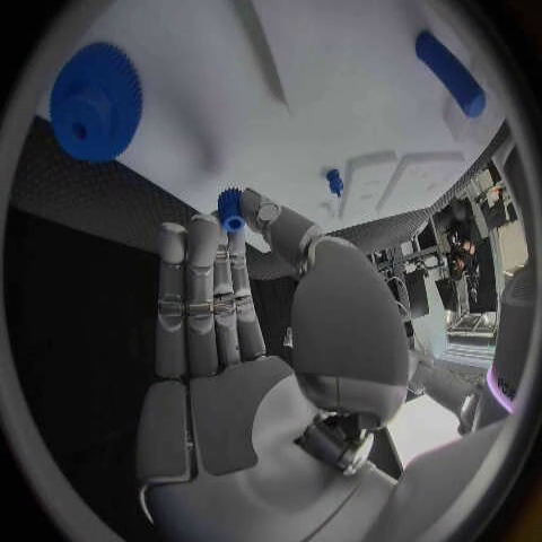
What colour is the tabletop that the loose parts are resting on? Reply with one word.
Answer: White
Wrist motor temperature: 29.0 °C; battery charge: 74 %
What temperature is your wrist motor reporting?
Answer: 29.0 °C
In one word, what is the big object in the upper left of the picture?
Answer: Gear
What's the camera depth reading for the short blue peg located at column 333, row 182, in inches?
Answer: Approx. 4.9 inches
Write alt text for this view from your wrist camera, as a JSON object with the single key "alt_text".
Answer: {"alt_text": "Fisheye view of a grey robotic hand holding a small blue gear between its fingertips, with other blue parts on a white surface."}
